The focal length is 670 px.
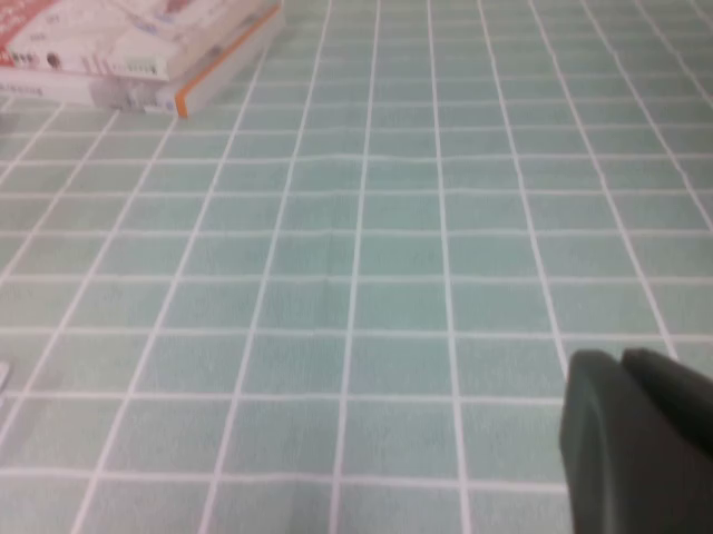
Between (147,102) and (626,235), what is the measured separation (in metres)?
0.341

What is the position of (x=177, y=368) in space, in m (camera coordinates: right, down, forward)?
(-0.076, 0.042, 0.301)

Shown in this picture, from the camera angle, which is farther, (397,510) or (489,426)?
(489,426)

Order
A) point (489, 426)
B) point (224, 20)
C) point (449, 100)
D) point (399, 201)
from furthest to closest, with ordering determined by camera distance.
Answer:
point (224, 20) → point (449, 100) → point (399, 201) → point (489, 426)

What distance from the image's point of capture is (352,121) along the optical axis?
0.471m

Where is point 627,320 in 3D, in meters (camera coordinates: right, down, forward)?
(0.128, 0.021, 0.309)

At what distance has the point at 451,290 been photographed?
332mm

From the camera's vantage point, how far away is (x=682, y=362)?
0.289 meters

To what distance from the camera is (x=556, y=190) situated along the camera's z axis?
392mm

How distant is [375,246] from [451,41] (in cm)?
28.4

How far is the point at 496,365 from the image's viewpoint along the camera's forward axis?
293 mm

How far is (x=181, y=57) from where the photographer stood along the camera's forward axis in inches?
19.64

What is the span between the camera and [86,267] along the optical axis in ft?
1.185

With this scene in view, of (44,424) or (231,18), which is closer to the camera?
(44,424)

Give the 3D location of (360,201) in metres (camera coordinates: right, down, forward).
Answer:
(0.008, -0.043, 0.395)

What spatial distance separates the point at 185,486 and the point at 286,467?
3.8cm

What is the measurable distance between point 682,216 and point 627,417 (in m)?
0.318

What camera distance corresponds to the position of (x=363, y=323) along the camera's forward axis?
1.042 feet

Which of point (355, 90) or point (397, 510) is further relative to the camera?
point (355, 90)

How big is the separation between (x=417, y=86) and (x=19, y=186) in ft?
0.933

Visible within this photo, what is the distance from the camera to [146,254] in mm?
367

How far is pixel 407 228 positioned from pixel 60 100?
315 mm

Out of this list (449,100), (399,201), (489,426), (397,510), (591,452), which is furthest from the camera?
(449,100)
